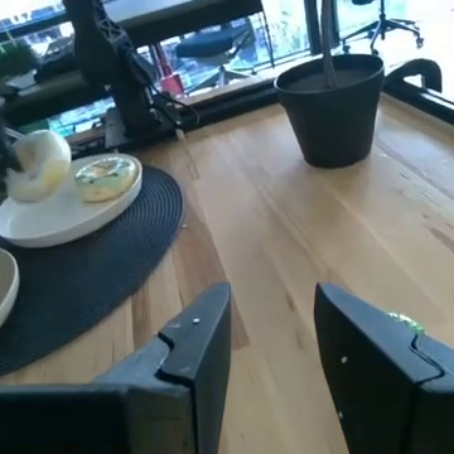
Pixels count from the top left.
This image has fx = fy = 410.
Input: If the next step is grabbing the green-iced donut near [109, 177], which way, left or right in the camera image, should the gripper head?
Output: Left.
Input: Ignoring the half of the frame that the green-iced donut near [109, 177] is missing from, which half remains to look at, right or left?
Output: Left.
Input: Once the photo is flipped left to right, which side of the frame holds the white plate near [57, 226], right or left?
Output: Right.
